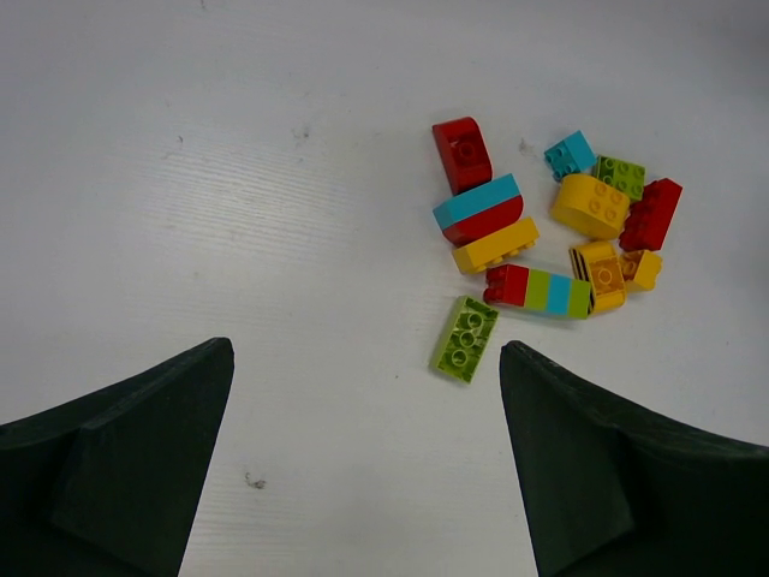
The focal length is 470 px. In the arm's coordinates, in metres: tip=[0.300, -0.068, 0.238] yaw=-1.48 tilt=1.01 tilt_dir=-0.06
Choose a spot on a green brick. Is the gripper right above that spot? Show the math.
Green brick: pixel (464, 339)
Spot straight below the gripper: (307, 348)
Error right in the image ≈ 0.124 m
Error up in the image ≈ 0.008 m
Image right, in the arm's axes = (cos(yaw), sin(yaw)) = (cos(-1.48), sin(-1.48)) = (0.091, -0.996)
Image up, in the arm's axes = (-sin(yaw), cos(yaw)) = (0.996, 0.091)
Move = error right × image right + error up × image up = 0.124 × (0.091, -0.996) + 0.008 × (0.996, 0.091) = (0.019, -0.123) m
Goal = tip + move = (0.300, -0.068) + (0.019, -0.123) = (0.319, -0.191) m
Distance to move = √(0.019² + (-0.123)²) = 0.124 m
Lined up (within 0.02 m)? 0.124 ≥ 0.02, so no
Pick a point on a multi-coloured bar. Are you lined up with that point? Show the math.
Multi-coloured bar: pixel (538, 290)
Spot straight below the gripper: (307, 348)
Error right in the image ≈ 0.178 m
Error up in the image ≈ 0.047 m
Image right, in the arm's axes = (cos(yaw), sin(yaw)) = (cos(-1.48), sin(-1.48)) = (0.091, -0.996)
Image up, in the arm's axes = (-sin(yaw), cos(yaw)) = (0.996, 0.091)
Move = error right × image right + error up × image up = 0.178 × (0.091, -0.996) + 0.047 × (0.996, 0.091) = (0.063, -0.173) m
Goal = tip + move = (0.300, -0.068) + (0.063, -0.173) = (0.363, -0.241) m
Distance to move = √(0.063² + (-0.173)²) = 0.184 m
Lined up (within 0.02 m)? 0.184 ≥ 0.02, so no
